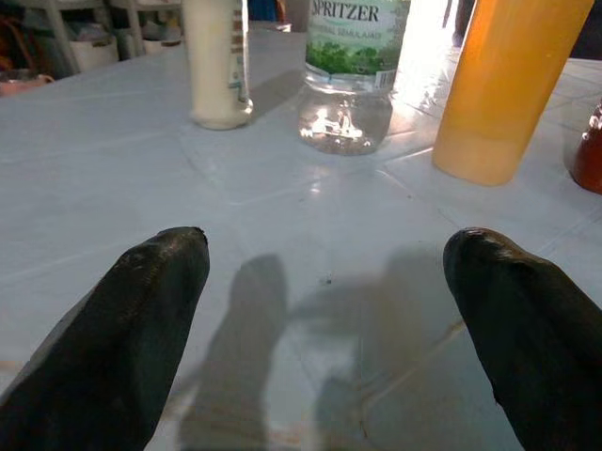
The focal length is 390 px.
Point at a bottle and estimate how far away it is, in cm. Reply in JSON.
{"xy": [354, 35], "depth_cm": 21.6}
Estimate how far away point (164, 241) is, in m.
0.084
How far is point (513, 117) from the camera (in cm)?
21.6
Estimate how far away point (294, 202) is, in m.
0.203
